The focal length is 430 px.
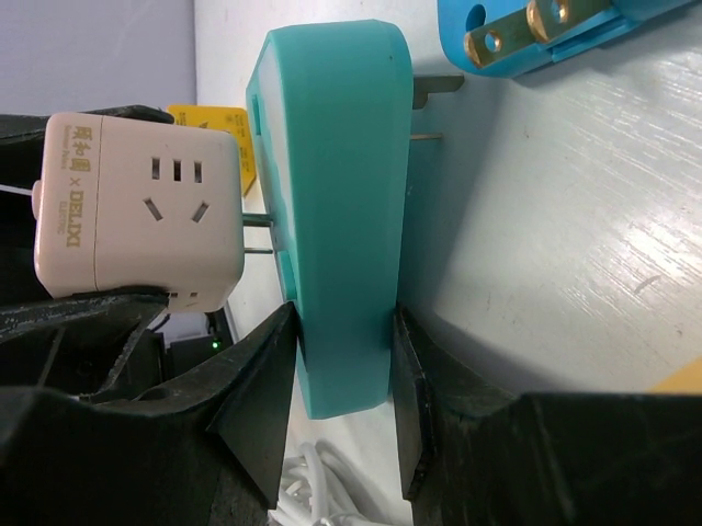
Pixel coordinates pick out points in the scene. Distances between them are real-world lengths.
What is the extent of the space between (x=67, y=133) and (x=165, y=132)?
0.089 ft

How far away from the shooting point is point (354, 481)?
8.44 inches

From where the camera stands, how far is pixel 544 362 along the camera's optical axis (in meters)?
0.10

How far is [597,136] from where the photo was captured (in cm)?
8.3

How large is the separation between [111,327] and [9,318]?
27 millimetres

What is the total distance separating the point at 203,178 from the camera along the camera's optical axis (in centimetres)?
13.5

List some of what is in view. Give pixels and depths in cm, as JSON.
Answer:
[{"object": "teal plug adapter", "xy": [335, 164], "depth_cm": 10.1}]

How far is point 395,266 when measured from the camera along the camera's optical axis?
0.12m

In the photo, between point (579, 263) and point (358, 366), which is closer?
point (579, 263)

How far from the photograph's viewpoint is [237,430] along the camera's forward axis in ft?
0.25

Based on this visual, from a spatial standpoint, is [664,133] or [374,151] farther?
[374,151]

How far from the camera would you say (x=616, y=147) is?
3.13 inches

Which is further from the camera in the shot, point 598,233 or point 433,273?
point 433,273

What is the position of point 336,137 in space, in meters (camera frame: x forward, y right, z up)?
(0.097, -0.005, 0.028)

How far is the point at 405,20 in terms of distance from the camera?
0.14m

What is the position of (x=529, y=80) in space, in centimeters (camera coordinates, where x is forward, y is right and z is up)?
(9.5, 3.8, 4.0)

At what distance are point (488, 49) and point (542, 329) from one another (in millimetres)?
61
